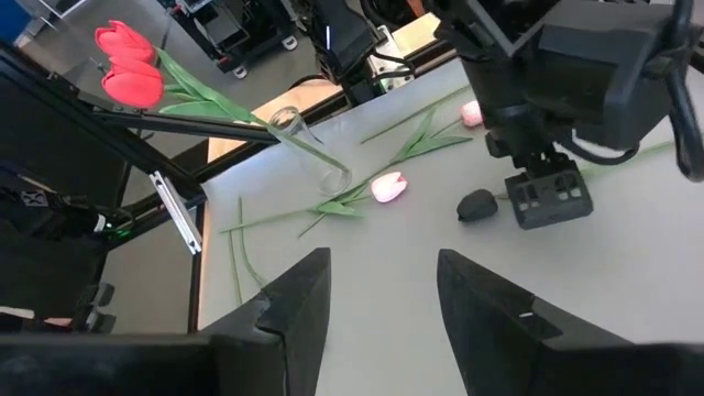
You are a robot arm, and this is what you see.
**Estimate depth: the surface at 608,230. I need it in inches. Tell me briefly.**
Close to 14.0 in.

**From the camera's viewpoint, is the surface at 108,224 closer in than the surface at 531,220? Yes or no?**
No

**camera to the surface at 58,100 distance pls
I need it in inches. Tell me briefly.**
Depth: 18.3 in.

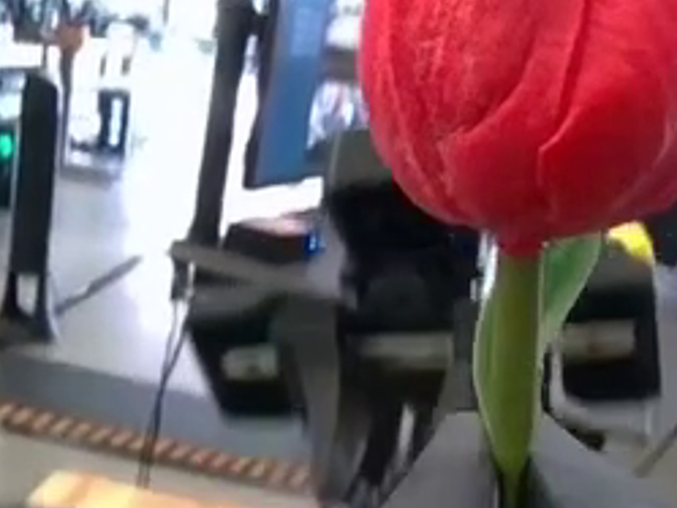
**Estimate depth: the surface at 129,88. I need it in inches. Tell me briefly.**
Close to 208.0 in.

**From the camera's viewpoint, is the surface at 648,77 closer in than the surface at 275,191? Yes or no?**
Yes

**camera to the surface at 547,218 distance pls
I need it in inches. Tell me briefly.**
Depth: 3.4 in.

